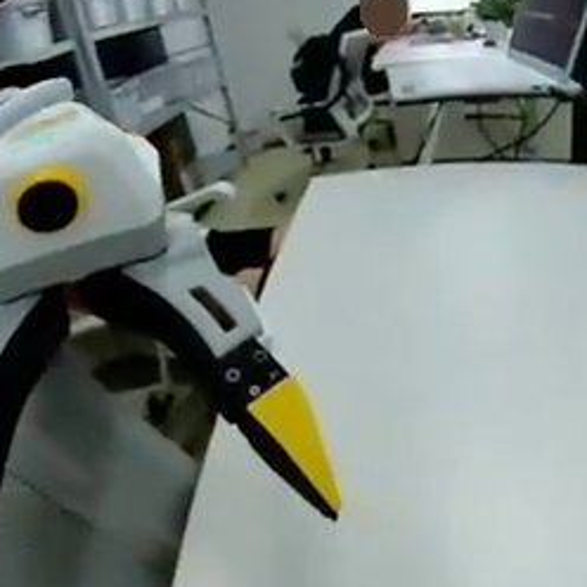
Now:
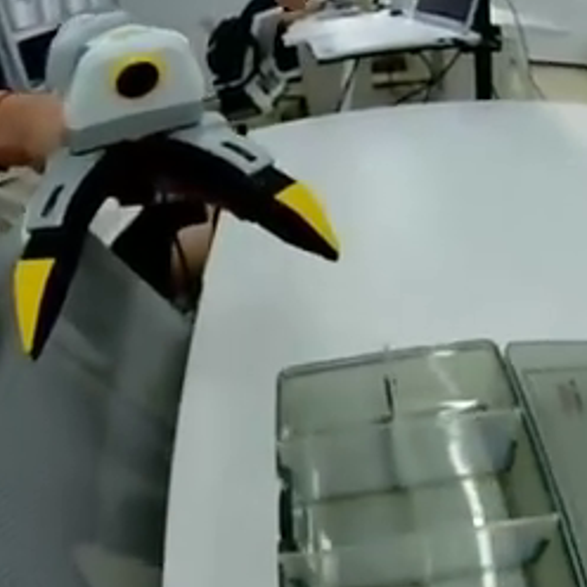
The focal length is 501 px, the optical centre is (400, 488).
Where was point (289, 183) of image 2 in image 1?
[277, 376]
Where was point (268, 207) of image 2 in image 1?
[244, 417]
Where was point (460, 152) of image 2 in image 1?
[548, 240]
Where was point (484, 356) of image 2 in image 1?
out of view
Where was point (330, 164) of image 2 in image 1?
[392, 241]
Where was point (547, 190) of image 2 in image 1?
out of view
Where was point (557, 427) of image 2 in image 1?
out of view
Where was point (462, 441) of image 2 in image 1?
out of view
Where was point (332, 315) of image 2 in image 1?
[360, 496]
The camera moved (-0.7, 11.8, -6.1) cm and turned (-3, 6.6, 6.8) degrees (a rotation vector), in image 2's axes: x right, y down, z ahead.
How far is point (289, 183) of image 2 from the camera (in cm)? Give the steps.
Same point in image 1: (277, 376)
Lens distortion: too large to triangulate
Estimated depth: about 22.1 cm
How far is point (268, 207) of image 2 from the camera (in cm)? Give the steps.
Same point in image 1: (244, 417)
Lens distortion: too large to triangulate
Estimated depth: about 22.0 cm
